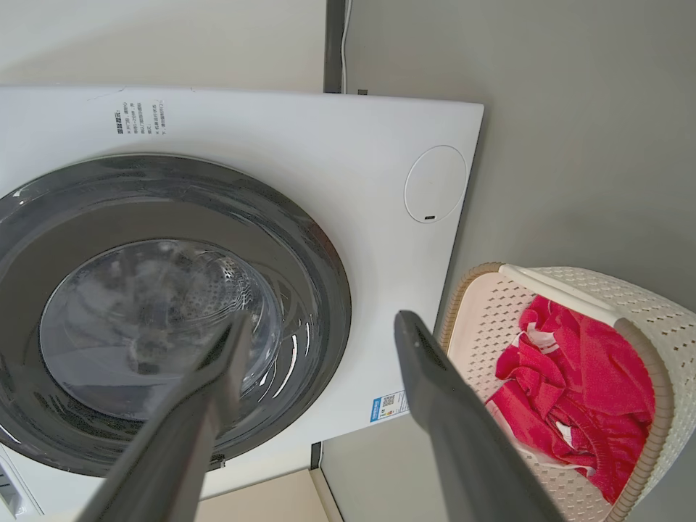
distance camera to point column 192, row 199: 15 inches.
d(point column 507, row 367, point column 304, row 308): 11 inches.
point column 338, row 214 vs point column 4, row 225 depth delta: 7 inches.
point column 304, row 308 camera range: 19 inches.
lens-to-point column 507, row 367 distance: 19 inches.
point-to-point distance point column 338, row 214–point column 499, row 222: 9 inches.
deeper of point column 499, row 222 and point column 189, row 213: Point column 499, row 222.
